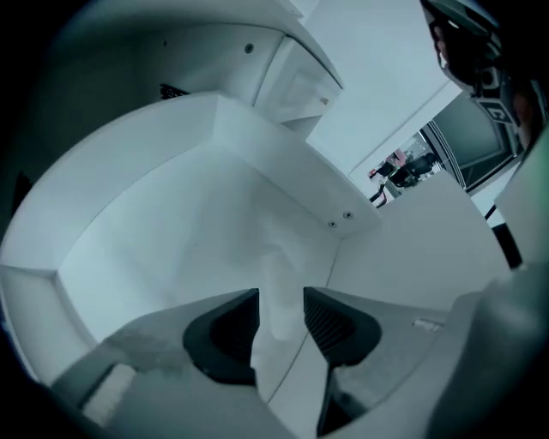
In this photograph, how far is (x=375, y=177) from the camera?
80.7 centimetres

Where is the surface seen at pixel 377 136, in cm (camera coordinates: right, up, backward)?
(65.1, 55.3, -62.2)

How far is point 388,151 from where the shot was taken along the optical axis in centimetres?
64.7

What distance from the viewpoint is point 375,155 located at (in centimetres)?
71.5

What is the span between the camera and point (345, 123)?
0.67 metres

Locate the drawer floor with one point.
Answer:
(172,224)

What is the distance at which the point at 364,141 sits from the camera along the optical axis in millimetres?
692

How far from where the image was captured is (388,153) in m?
0.65

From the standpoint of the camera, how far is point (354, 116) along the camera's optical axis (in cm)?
60.9

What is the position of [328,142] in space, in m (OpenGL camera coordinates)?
(0.366, 0.573, -0.815)

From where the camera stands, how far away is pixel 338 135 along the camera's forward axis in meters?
0.74
